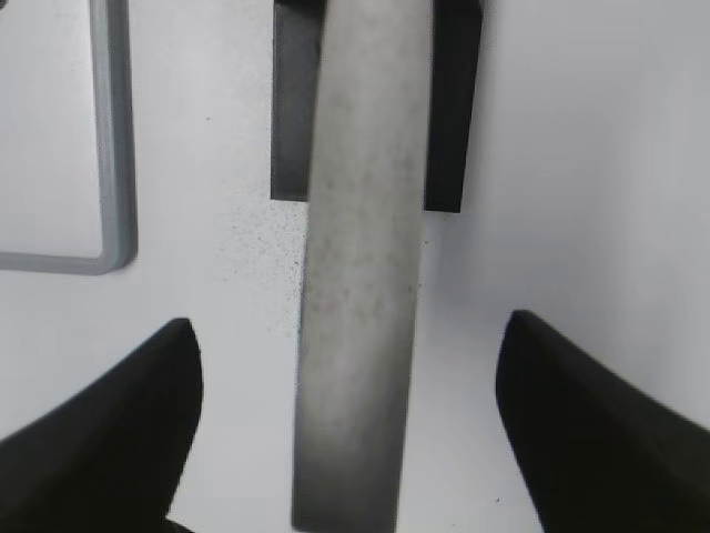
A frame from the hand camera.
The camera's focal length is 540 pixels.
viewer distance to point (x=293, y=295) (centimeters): 24.0
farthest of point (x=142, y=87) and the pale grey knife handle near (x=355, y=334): point (x=142, y=87)
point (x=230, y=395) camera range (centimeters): 25.2
